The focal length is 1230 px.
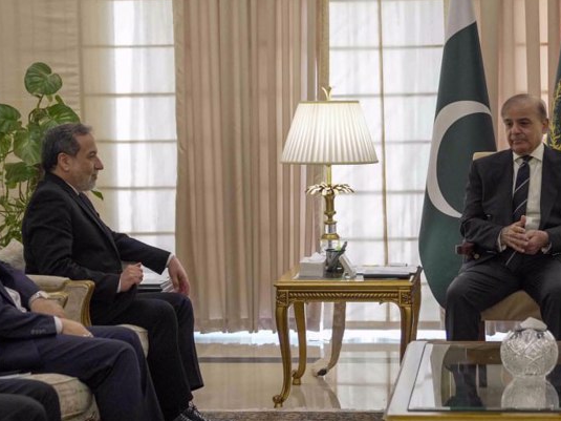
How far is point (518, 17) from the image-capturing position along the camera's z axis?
23.7 feet

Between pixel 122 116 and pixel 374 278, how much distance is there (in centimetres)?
227

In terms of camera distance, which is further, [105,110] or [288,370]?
[105,110]

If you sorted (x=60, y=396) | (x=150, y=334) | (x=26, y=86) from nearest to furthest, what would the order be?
(x=60, y=396) → (x=150, y=334) → (x=26, y=86)

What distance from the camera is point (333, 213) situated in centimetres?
628

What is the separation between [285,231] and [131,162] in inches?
41.3

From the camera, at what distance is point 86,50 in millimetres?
7429

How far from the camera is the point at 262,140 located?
7.32m

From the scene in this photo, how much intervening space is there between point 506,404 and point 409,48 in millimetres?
3656

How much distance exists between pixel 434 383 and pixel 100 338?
1.20m

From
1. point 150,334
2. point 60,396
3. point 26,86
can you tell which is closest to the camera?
point 60,396

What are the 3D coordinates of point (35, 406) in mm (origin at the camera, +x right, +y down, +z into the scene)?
(-751, 600, 3751)

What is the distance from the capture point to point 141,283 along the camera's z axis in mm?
5602

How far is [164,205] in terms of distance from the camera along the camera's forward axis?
296 inches

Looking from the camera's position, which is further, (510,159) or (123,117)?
(123,117)

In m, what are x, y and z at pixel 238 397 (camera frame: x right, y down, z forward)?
(-0.21, 0.93, 6.12)

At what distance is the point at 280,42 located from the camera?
7256 millimetres

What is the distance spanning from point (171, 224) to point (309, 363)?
4.36 feet

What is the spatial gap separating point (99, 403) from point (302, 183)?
10.5ft

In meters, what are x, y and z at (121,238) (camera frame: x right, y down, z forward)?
(-0.74, 0.13, 5.69)

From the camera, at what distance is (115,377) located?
14.2 feet

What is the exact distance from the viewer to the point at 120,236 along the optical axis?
5709 mm

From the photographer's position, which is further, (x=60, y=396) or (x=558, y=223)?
(x=558, y=223)
